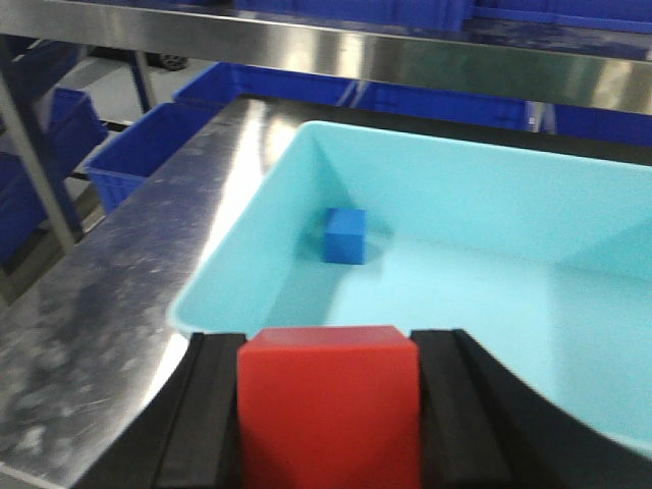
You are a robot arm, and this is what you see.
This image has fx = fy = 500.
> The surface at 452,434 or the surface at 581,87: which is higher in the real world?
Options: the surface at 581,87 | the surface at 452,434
the surface at 452,434
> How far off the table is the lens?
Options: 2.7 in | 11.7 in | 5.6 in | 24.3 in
11.7 in
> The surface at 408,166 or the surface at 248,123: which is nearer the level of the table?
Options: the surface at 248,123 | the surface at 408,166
the surface at 248,123
